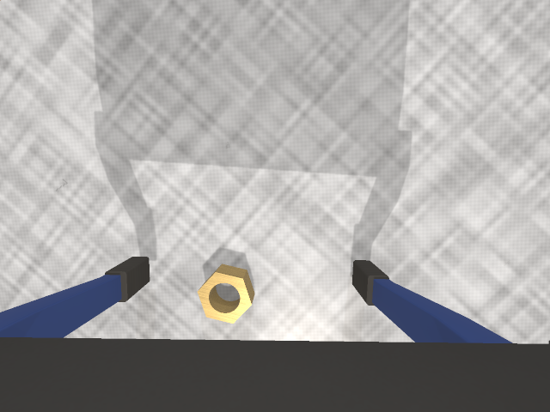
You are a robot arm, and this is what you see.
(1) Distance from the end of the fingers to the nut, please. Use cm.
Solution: 2.7 centimetres.
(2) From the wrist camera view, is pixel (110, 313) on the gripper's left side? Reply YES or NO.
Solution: YES.
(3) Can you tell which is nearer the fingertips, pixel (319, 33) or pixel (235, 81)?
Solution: Pixel (235, 81).
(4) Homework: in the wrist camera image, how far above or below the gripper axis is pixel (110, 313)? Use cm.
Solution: 3.1 centimetres down.
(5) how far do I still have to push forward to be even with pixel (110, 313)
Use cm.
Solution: 1.3 centimetres.
